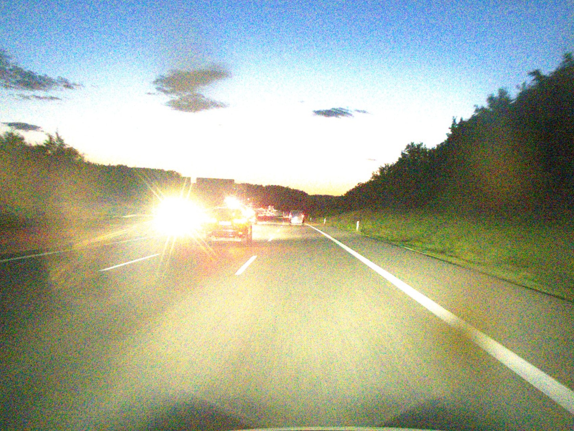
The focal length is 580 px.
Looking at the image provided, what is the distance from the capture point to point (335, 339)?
7.16 m

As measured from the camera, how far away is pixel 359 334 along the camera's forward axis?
24.6 feet

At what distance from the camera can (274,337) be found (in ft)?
24.0

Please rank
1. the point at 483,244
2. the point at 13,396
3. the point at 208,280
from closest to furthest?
the point at 13,396, the point at 208,280, the point at 483,244

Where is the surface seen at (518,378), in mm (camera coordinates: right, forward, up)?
(2232, 5497, -1499)

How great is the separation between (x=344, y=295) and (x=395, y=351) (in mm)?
4462

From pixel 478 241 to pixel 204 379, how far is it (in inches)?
999

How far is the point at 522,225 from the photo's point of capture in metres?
26.7

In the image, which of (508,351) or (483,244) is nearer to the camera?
(508,351)

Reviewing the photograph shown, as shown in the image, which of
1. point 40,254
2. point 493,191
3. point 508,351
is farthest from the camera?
point 493,191

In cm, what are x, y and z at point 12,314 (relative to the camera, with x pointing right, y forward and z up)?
(-401, 865, -138)

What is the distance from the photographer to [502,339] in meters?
7.18

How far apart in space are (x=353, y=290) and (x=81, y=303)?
16.7 feet

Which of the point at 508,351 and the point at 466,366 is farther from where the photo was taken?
the point at 508,351

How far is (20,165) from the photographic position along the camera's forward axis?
71801mm

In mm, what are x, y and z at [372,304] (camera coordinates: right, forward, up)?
(1487, 10006, -1463)

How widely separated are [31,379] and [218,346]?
6.76 feet

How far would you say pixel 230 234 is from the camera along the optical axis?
24.4 m

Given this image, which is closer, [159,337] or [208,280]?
[159,337]

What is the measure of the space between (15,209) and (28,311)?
68.0 m

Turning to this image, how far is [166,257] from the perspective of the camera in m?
19.8

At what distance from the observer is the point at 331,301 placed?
10091mm

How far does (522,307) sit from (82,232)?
2220 centimetres
